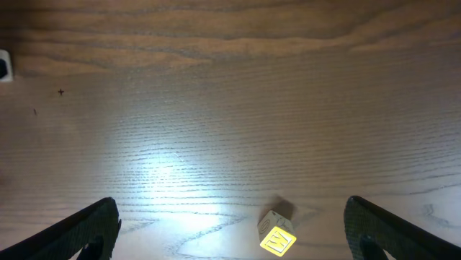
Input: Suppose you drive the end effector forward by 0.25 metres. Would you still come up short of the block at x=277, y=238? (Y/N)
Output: N
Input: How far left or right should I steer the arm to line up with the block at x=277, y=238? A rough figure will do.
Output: It comes to 0.05 metres right.
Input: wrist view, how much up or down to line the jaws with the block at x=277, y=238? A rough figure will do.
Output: Target offset 0.14 metres down.
